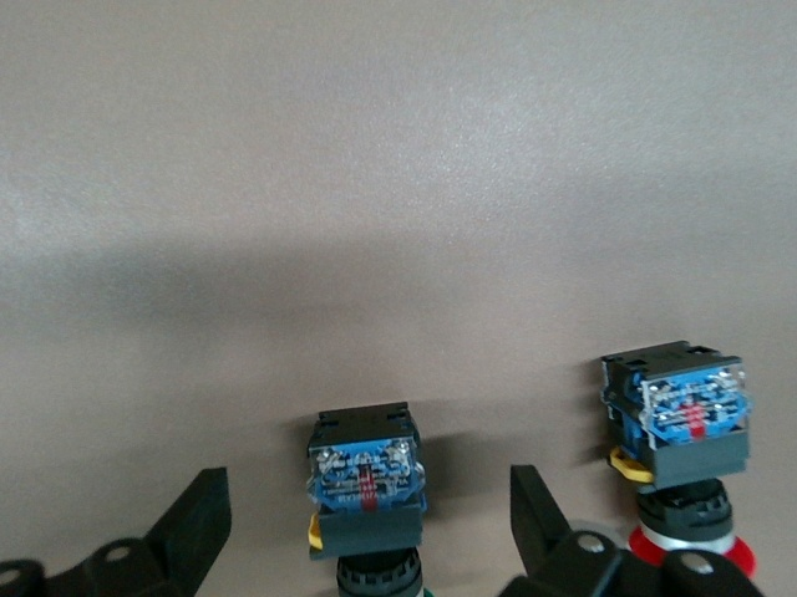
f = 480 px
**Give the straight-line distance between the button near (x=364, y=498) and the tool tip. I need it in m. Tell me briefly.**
0.016 metres, roughly.

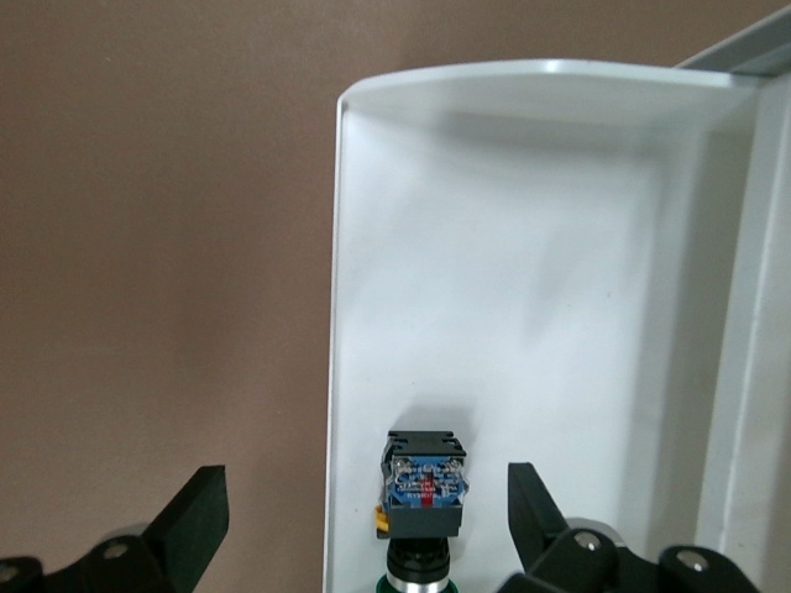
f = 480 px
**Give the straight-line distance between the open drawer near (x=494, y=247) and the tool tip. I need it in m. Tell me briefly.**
0.120 metres, roughly.

